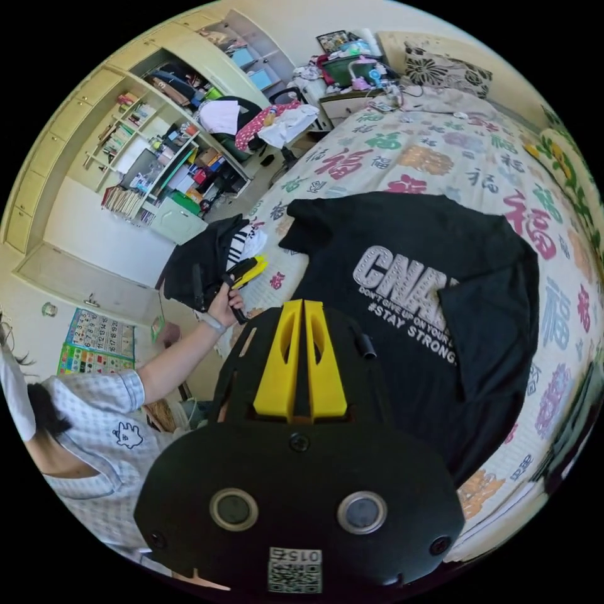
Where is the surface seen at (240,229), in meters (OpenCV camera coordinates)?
(-0.196, -0.247, 0.509)

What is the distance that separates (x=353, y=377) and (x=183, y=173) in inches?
100.81

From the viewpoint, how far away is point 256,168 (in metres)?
1.794

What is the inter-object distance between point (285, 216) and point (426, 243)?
17.04 inches

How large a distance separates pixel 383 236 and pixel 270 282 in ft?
1.048

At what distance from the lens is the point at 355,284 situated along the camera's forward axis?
368 mm

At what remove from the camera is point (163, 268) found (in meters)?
2.228

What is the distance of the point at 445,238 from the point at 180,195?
2.475 metres

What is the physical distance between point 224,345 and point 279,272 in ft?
0.897

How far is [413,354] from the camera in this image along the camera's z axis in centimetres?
27.6

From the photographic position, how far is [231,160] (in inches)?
58.98

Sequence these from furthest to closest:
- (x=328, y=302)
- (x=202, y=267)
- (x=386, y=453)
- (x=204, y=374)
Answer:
(x=204, y=374)
(x=202, y=267)
(x=328, y=302)
(x=386, y=453)

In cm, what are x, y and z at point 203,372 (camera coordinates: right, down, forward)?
(-84.0, 55.4, 131.2)

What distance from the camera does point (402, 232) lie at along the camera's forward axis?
13.44 inches

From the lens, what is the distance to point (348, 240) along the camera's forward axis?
0.400 meters

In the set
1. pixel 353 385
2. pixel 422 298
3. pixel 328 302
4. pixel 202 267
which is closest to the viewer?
pixel 353 385

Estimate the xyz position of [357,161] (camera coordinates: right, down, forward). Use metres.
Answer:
(0.195, -0.513, 0.478)

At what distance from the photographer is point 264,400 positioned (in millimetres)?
61

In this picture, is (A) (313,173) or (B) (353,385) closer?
(B) (353,385)

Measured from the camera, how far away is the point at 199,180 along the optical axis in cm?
165.8

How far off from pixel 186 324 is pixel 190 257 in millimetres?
1448

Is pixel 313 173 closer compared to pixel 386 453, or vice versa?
pixel 386 453

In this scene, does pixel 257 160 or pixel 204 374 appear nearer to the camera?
pixel 204 374
